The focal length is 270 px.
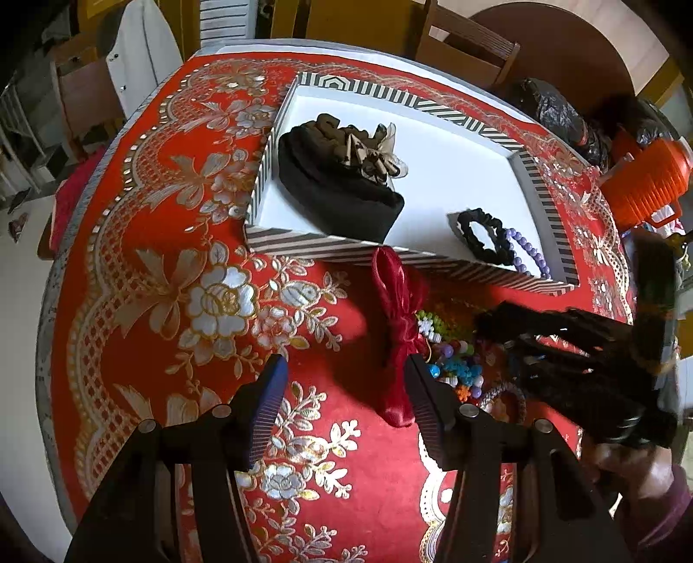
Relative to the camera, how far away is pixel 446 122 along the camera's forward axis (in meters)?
0.275

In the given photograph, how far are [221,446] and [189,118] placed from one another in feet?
1.017

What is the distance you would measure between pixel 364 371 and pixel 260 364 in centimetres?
6.6

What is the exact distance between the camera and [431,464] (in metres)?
0.154

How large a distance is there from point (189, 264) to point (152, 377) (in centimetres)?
8.2

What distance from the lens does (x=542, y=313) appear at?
16.6 cm

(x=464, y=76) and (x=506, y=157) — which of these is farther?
(x=464, y=76)

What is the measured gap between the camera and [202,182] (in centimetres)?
18.6

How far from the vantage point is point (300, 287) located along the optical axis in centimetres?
17.7

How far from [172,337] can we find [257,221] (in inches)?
3.86

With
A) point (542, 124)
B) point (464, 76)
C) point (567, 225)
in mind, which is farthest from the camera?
point (464, 76)

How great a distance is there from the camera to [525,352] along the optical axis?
0.438ft

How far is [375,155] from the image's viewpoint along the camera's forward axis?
0.490 feet

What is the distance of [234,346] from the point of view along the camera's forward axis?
154 millimetres

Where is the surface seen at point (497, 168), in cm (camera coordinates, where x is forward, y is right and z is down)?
(28.8, 20.0, -16.3)

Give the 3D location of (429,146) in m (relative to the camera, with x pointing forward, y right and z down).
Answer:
(0.263, 0.095, -0.166)

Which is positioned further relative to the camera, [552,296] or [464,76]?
[464,76]
